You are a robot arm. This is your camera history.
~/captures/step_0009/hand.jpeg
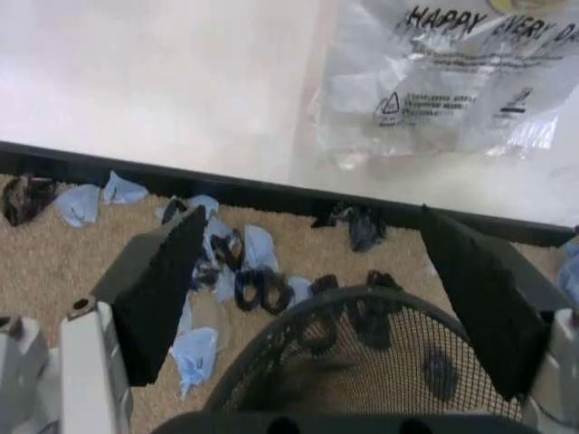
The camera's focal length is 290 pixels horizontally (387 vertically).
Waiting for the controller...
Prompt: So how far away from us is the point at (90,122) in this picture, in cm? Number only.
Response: 37.7

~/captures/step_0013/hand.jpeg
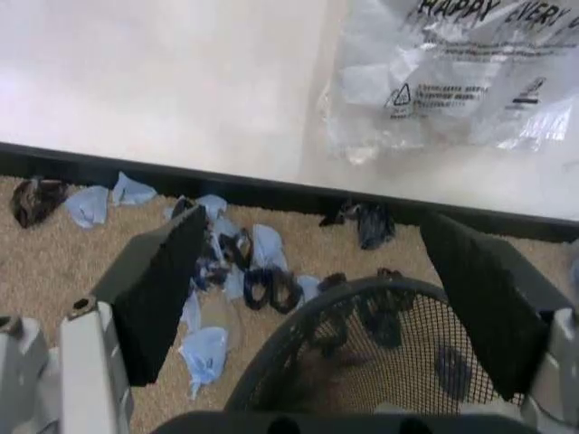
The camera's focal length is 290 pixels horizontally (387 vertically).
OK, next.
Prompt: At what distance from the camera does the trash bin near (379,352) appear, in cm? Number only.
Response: 44.4

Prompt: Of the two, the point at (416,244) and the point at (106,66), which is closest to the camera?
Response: point at (106,66)

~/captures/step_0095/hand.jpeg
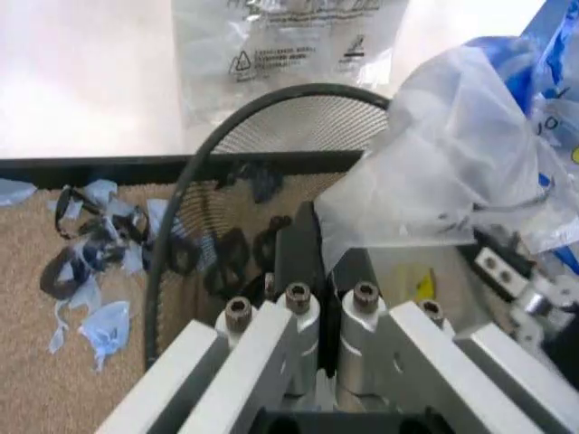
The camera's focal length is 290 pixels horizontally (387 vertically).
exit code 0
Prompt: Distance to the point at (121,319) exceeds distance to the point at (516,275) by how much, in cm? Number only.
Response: 24.9

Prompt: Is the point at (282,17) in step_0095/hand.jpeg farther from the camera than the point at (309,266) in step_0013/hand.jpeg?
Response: no

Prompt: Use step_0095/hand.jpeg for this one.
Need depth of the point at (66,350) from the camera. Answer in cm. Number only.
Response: 39.0

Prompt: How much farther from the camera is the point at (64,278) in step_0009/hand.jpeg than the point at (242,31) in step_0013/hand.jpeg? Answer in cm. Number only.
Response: 8.1

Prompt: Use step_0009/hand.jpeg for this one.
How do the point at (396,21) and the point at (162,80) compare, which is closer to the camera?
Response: point at (396,21)

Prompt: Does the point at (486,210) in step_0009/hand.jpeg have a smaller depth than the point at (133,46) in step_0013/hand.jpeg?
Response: no

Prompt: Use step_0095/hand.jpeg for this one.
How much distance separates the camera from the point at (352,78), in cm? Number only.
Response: 44.4

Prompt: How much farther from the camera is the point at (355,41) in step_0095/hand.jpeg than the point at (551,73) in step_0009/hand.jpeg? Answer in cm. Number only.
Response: 9.0

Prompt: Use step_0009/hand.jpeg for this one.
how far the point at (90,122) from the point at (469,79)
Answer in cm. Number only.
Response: 44.4

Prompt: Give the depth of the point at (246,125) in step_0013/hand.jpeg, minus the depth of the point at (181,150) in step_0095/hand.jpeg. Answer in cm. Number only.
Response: -10.7

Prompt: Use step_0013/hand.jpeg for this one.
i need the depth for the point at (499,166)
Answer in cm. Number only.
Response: 47.4

